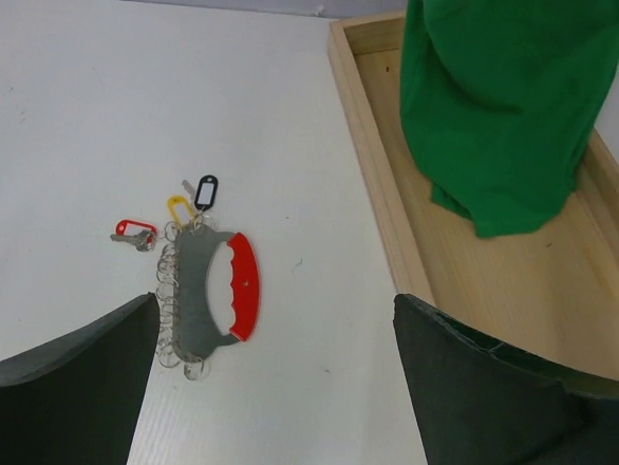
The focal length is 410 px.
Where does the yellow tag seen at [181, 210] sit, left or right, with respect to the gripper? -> left
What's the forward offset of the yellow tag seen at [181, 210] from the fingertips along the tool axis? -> 0.254 meters
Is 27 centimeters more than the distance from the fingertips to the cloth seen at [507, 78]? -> no
